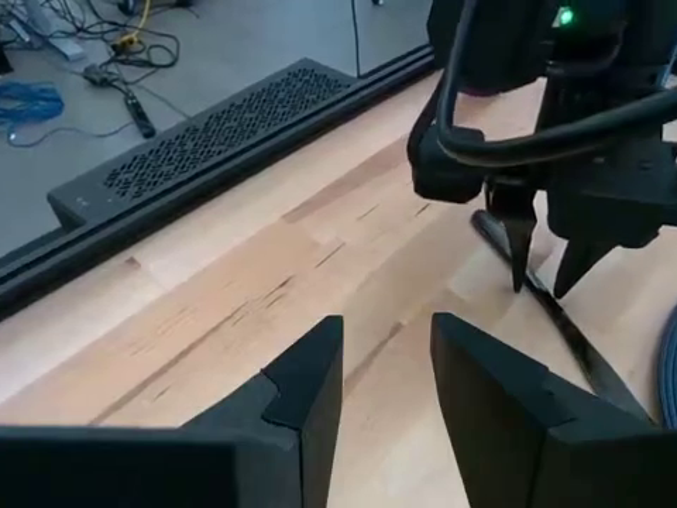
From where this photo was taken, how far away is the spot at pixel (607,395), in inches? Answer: 11 in.
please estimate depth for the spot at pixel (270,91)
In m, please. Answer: 0.91 m.
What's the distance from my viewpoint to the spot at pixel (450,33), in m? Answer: 0.21 m.
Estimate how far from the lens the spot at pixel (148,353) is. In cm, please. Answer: 28 cm.
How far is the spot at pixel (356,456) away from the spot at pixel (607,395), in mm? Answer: 161 mm.
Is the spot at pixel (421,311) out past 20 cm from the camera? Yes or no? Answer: Yes.
